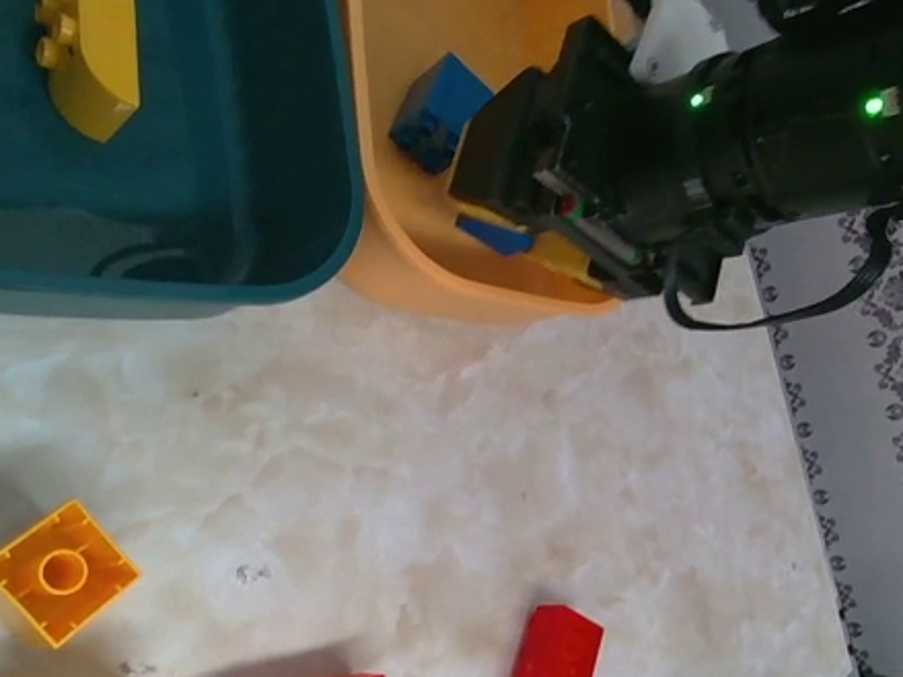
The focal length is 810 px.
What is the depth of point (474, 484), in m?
0.398
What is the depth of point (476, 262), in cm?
41.5
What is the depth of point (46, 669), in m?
0.264
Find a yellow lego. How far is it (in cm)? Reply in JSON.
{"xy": [89, 40], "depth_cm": 26.9}
